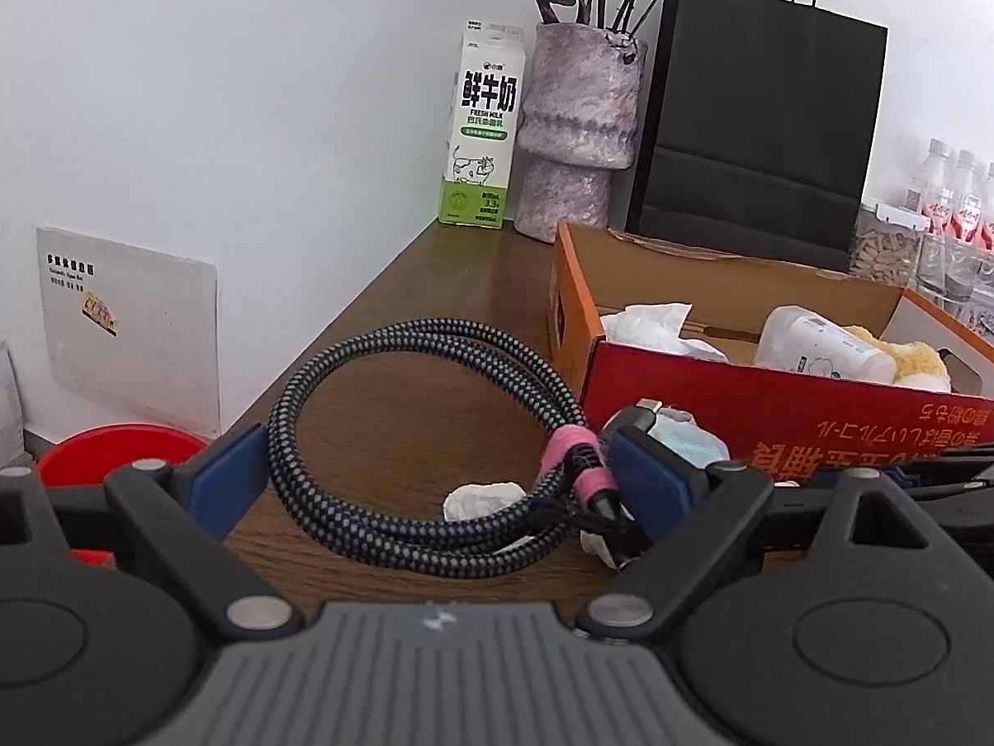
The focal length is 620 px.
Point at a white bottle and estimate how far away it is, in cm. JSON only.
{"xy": [797, 340], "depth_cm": 32.0}
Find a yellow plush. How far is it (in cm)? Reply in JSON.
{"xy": [921, 367], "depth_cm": 30.6}
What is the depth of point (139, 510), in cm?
7.8
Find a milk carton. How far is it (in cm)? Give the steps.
Position in the image: (485, 109)
Endpoints: (452, 120), (515, 129)
Span in the image = √((515 - 452)² + (129 - 120)²) = 64 px
Real span ≈ 7.1 cm
Distance from the camera = focal length · real span / span in the image = 620 · 7.1 / 64 = 68.8 cm
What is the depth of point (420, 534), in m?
0.127
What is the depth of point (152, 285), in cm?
94.9
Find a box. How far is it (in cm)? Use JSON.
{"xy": [783, 422], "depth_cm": 24.5}
